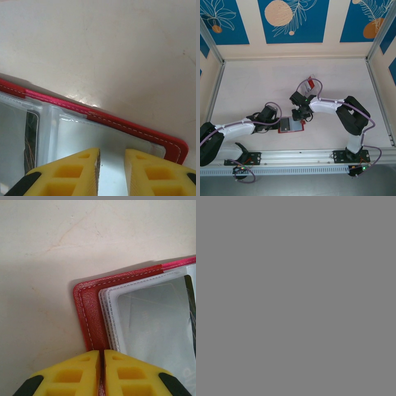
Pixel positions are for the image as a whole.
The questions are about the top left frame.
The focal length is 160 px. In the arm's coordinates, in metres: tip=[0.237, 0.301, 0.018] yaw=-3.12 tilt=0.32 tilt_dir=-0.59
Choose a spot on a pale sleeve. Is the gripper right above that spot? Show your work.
Pale sleeve: pixel (112, 141)
Going straight down, the gripper lands at: (115, 151)
Gap right in the image ≈ -0.002 m
Gap up in the image ≈ 0.007 m
Image right, in the arm's axes = (cos(yaw), sin(yaw)) = (cos(-3.12), sin(-3.12)) = (-1.000, -0.022)
Image up, in the arm's axes = (-sin(yaw), cos(yaw)) = (0.022, -1.000)
Move = gap right * image right + gap up * image up = -0.002 * (-1.000, -0.022) + 0.007 * (0.022, -1.000) = (0.002, -0.007) m
Goal = tip + move = (0.237, 0.301) + (0.002, -0.007) = (0.239, 0.294) m
Length of the move = sqrt(0.002^2 + (-0.007)^2) = 0.007 m
Lined up (within 0.02 m)? 0.007 < 0.02, so yes
